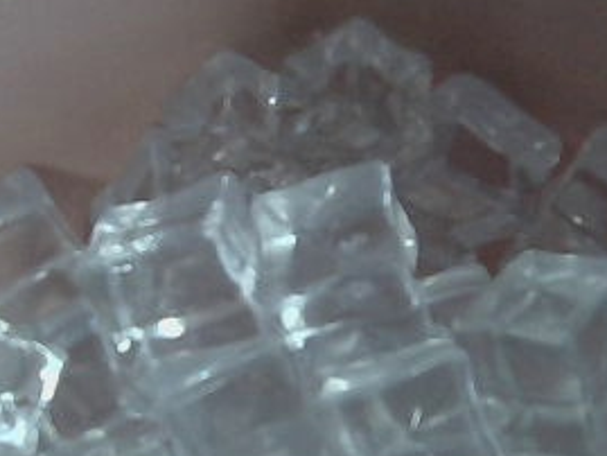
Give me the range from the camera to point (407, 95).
approx. 7in
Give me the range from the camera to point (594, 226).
approx. 7in
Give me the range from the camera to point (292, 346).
approx. 6in
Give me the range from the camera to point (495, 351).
approx. 6in
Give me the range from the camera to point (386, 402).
approx. 6in
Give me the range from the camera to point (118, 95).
approx. 7in
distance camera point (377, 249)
approx. 6in
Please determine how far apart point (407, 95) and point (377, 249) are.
approx. 1in
